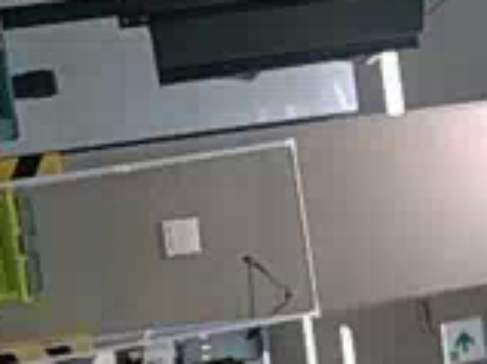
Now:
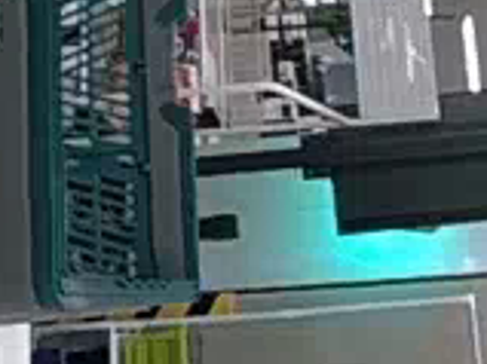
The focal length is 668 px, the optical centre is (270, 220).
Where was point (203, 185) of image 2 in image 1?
[13, 37]
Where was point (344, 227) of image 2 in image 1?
[165, 78]
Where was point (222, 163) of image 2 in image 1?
[31, 13]
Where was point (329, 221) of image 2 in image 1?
[150, 73]
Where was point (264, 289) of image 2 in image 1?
[90, 147]
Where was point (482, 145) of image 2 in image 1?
out of view
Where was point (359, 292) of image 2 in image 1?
[187, 143]
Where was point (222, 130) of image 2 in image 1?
out of view
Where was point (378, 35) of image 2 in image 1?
out of view
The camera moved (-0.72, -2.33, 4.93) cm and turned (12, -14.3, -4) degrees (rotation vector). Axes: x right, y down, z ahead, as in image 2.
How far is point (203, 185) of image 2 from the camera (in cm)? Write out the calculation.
Match in image 1: (13, 37)
Lens distortion: small
With the camera's turn undone = (13, 37) rotated by (-12, 14.3, 4) degrees = (204, 178)
Disparity in y = 178 − 185 = -7 px, too small to triangulate
Estimated depth ≈ 244.6 cm
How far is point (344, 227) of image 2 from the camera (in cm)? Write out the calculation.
Match in image 1: (165, 78)
Lens distortion: small
With the camera's turn undone = (165, 78) rotated by (-12, 14.3, 4) degrees = (339, 220)
Disparity in y = 220 − 227 = -7 px, too small to triangulate
Estimated depth ≈ 171.5 cm
